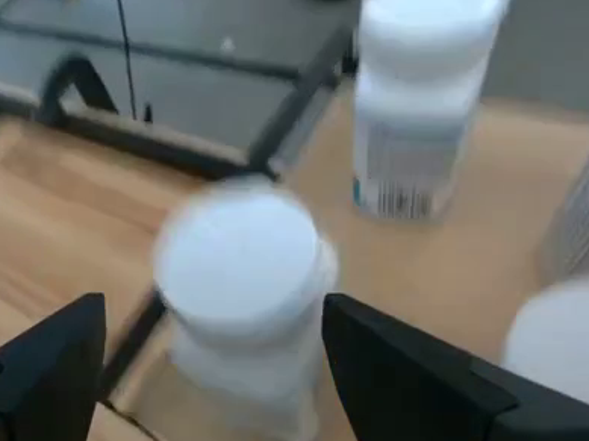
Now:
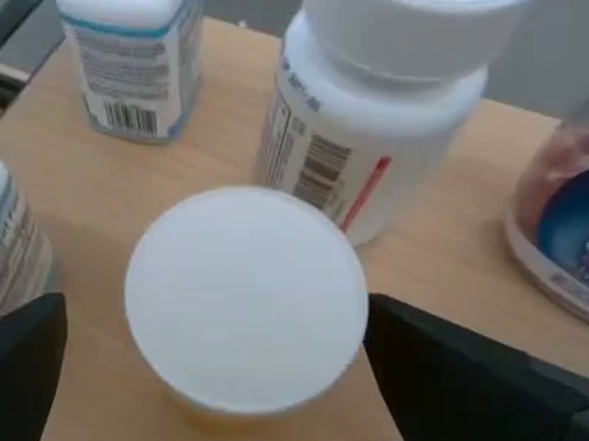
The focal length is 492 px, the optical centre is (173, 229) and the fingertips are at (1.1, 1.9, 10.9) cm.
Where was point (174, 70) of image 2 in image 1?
[458, 159]
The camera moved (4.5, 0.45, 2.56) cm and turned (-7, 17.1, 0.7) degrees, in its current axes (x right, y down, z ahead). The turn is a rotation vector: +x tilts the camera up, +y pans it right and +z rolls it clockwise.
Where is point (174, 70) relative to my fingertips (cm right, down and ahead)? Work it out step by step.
Same point in image 1: (458, 159)
Lens distortion: small
Corrected for the turn = (458, 159) rotated by (7, -17.1, -0.7) degrees = (289, 105)
Disparity in x = 289 - 174 = 115 px
Pixels from centre = 289 - 173 = 116 px
Depth = (focal length × move right - pixels from centre × move ahead) / disparity = (492 × 4.5 - 116 × 2.56) / 115 = (2214 - 296.96) / 115 = 1917.04 / 115 = 16.7 cm
Right of the camera = (x - centre x) × depth / focal length = (174 - 173) × 16.7 / 492 = 0.0 cm
Down from the camera = (y - centre y) × depth / focal length = (70 - 229) × 16.7 / 492 = -5.4 cm
Offset = (right, down, depth) - fingertips = (0.0, -5.4, 16.7) - (1.1, 1.9, 10.9) = (-1.1, -7.3, 5.8) cm
Between the fingers? no
